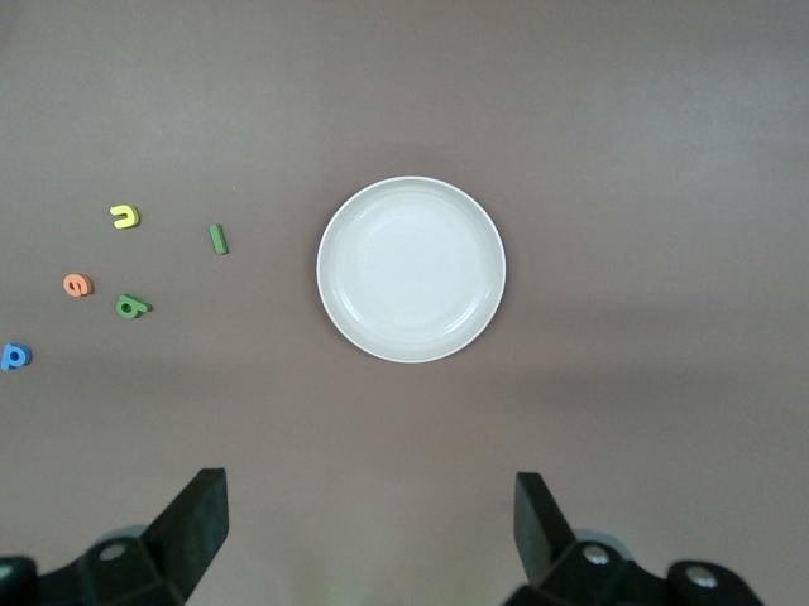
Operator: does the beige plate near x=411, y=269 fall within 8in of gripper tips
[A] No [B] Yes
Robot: A
